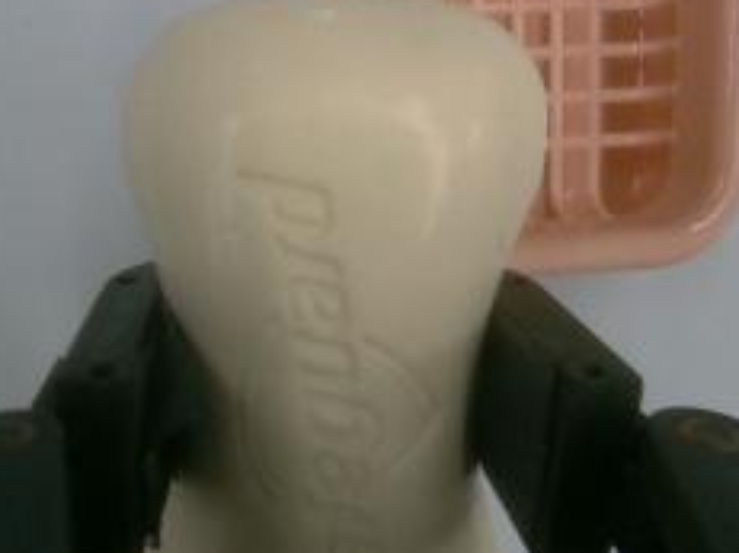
> depth from camera for the pink slotted soap dish seen at 599,75
17.8 centimetres.
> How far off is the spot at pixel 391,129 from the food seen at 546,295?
I'd need a view that shows the food, and this one doesn't.
> Distance between the spot at pixel 251,282 and the spot at pixel 356,369 please
Around 1.6 centimetres.
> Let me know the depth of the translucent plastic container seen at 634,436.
I'd need a view that shows the translucent plastic container, and this one doesn't.
> Does this frame include the cream soap bar?
Yes.
